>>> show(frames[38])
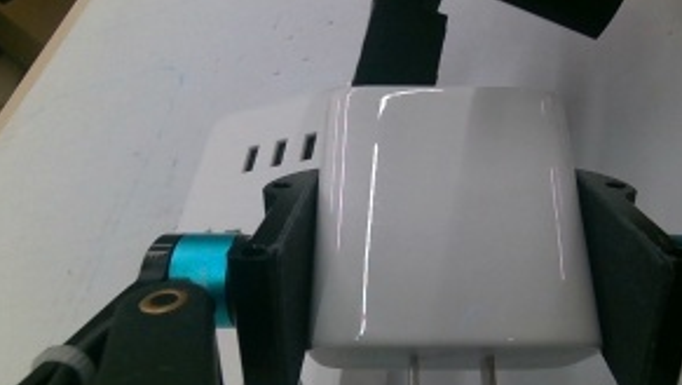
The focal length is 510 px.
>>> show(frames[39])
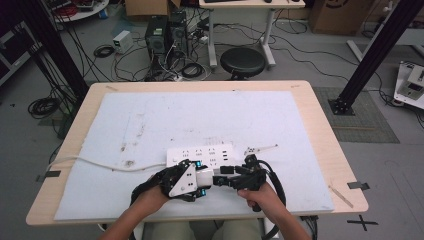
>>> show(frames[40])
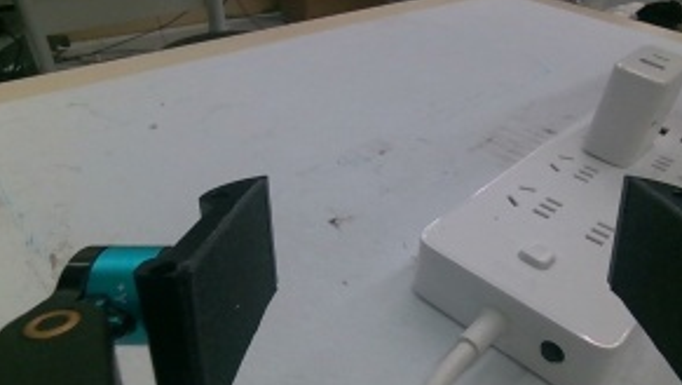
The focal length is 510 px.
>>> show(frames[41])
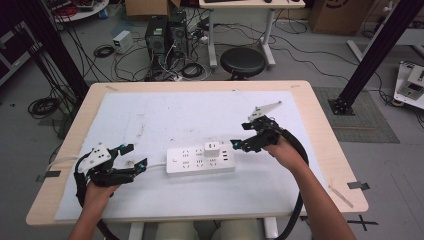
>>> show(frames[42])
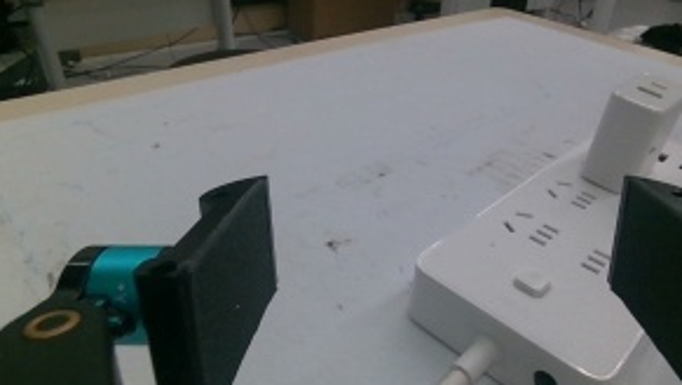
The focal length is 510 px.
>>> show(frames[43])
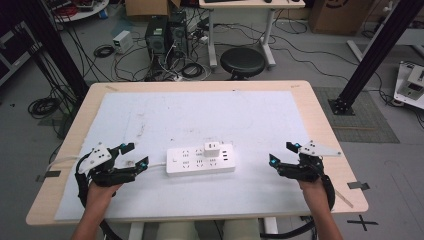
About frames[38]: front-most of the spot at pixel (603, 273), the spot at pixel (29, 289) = spot at pixel (603, 273)
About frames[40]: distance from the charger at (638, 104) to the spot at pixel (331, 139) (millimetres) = 182
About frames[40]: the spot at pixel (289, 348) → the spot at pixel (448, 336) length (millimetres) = 64
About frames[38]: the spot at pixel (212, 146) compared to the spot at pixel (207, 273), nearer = spot at pixel (207, 273)
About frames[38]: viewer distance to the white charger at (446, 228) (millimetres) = 77
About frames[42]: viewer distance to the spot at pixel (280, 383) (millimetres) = 196
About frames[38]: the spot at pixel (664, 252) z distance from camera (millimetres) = 58
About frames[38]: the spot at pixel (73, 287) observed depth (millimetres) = 281
